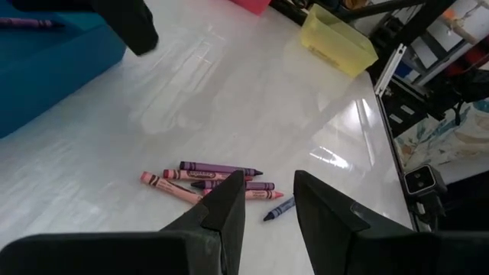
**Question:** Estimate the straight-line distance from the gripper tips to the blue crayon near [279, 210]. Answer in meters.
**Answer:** 0.157 meters

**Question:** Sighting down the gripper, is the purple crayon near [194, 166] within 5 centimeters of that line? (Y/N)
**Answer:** N

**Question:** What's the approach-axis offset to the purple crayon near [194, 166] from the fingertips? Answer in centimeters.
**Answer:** 11.6 centimeters

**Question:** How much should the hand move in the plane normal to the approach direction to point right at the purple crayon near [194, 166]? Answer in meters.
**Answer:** 0.060 meters to the left and 0.048 meters down

